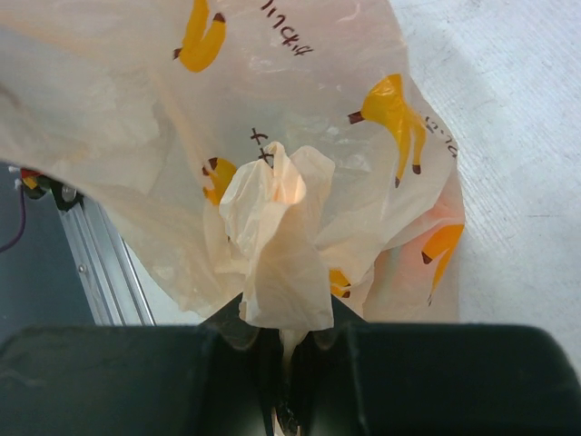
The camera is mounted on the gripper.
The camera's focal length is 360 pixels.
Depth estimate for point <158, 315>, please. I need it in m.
About 0.407 meters.
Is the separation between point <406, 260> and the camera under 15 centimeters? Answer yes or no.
no
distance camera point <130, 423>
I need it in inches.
Estimated at 1.1 inches.
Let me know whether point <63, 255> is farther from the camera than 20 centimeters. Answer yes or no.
yes
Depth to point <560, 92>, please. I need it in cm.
About 25.9 centimeters.
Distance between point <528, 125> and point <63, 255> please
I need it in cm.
approx 55.3 centimeters
